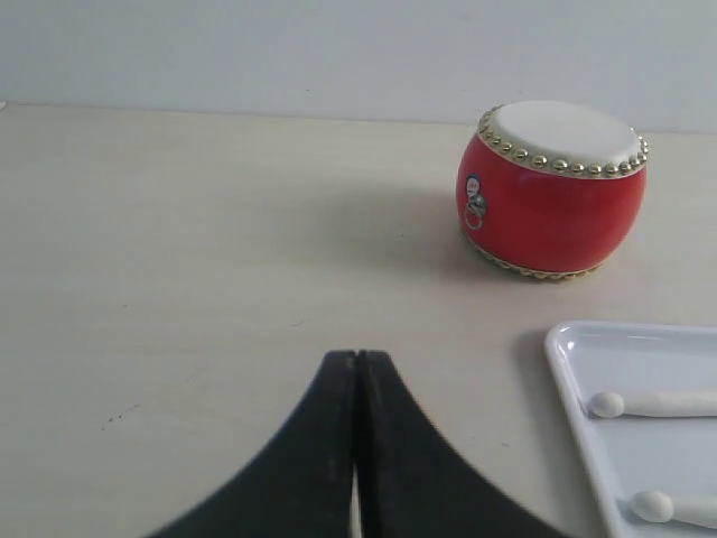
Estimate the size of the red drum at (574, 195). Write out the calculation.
Real size ≈ 13.4 cm
Opposite edges: (459, 167), (637, 211)
Size in pixels = √((637 − 459)² + (211 − 167)²) = 183 px
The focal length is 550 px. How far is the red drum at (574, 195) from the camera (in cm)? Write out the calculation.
Distance from the camera = focal length × real size / size in pixels = 550 × 13.4 / 183 = 40.3 cm
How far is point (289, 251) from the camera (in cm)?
45.3
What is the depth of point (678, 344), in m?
0.384
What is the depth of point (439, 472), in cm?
7.3
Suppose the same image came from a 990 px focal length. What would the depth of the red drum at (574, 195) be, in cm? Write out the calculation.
Distance from the camera = focal length × real size / size in pixels = 990 × 13.4 / 183 = 72.5 cm
